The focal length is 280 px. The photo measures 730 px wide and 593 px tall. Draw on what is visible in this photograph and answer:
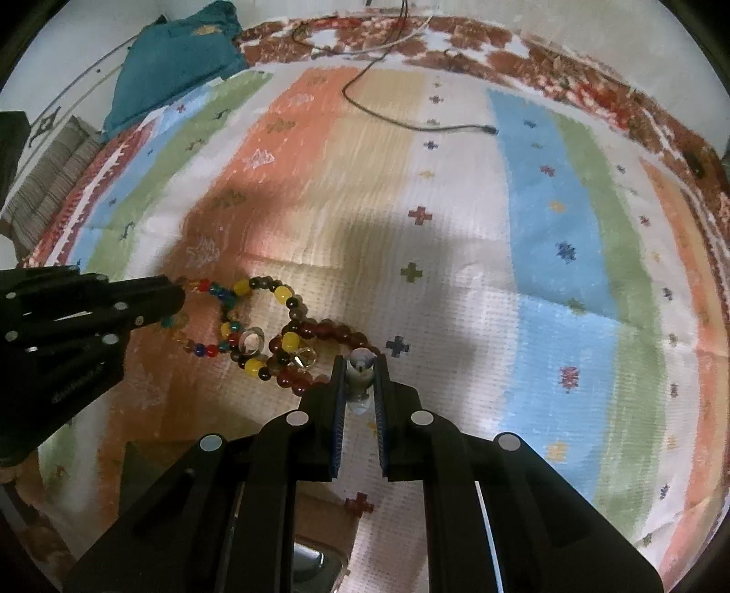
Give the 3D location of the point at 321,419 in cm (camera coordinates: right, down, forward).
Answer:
(-1.3, 3.7, 8.0)

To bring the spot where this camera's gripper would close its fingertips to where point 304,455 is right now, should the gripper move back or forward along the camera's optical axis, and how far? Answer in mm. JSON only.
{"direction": "back", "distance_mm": 62}

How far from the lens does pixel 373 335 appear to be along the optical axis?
0.635 feet

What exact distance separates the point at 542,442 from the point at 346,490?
0.141m

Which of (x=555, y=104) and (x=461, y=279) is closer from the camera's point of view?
(x=461, y=279)

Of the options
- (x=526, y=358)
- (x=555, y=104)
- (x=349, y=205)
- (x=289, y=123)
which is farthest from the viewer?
(x=555, y=104)

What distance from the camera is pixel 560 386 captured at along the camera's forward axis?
16.4 cm

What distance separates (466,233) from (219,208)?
0.775 feet

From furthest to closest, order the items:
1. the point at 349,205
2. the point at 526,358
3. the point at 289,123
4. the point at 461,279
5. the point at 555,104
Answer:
1. the point at 555,104
2. the point at 289,123
3. the point at 349,205
4. the point at 461,279
5. the point at 526,358

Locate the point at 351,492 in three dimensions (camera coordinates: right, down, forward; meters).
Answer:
(-0.008, 0.127, 0.152)

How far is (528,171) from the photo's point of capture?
250mm

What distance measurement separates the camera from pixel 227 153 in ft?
0.938

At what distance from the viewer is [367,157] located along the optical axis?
10.41 inches

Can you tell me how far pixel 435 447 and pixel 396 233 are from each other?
0.598 ft

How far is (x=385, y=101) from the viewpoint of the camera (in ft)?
1.021

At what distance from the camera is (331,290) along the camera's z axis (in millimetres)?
208

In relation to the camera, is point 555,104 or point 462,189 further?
point 555,104

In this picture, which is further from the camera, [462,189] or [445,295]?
[462,189]

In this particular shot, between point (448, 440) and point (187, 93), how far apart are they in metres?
0.699

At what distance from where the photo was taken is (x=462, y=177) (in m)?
0.247

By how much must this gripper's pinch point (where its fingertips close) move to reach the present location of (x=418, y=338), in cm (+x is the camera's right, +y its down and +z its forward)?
(3.6, -0.9, 6.0)

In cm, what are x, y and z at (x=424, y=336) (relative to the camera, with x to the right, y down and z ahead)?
(4.2, 2.6, 18.9)

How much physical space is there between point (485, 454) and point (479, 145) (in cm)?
31.6

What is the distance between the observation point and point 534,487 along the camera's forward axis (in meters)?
0.048

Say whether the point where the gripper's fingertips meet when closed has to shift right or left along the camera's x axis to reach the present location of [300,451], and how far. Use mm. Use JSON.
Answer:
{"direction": "left", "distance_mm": 19}

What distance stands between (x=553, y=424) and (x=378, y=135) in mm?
327

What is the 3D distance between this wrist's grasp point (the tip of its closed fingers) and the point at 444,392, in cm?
7.3
